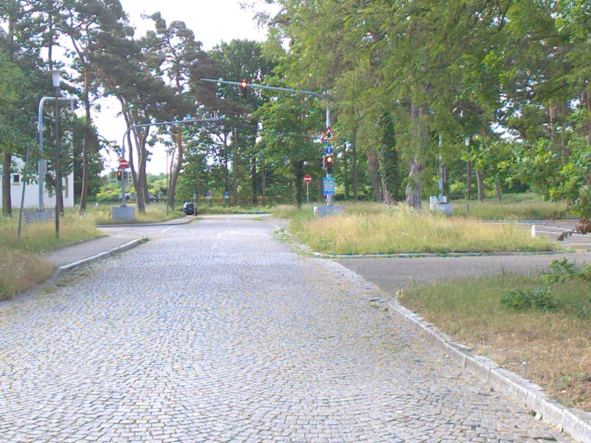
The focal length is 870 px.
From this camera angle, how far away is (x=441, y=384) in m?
7.49

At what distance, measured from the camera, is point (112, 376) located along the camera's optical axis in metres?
7.65

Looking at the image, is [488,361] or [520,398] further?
[488,361]

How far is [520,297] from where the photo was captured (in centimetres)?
1036

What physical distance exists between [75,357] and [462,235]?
18.4m

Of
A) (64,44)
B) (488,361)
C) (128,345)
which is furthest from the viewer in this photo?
(64,44)

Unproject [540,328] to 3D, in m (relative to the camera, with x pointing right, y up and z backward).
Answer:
(2.53, -1.06, -9.12)

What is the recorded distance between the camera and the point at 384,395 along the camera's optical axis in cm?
695

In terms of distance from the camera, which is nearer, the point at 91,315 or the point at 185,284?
the point at 91,315

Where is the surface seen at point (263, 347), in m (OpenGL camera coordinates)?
(-0.34, -1.26, -9.07)

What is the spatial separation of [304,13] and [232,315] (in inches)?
190

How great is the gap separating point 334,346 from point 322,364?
1.10 meters

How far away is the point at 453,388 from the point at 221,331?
12.1 ft

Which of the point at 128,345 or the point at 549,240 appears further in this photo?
the point at 549,240

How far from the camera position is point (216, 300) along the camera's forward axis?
13229 millimetres

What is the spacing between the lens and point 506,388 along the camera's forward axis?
7.44 meters

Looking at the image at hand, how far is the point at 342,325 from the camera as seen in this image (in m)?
10.8

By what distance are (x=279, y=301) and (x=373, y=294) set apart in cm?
211

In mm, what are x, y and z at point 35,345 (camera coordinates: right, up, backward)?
(-2894, -1323, -9552)

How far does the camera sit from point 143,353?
872 centimetres

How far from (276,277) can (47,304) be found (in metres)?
5.05

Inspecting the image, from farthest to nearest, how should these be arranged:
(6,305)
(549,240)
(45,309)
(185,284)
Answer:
1. (549,240)
2. (185,284)
3. (6,305)
4. (45,309)

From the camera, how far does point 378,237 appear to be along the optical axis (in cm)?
2506
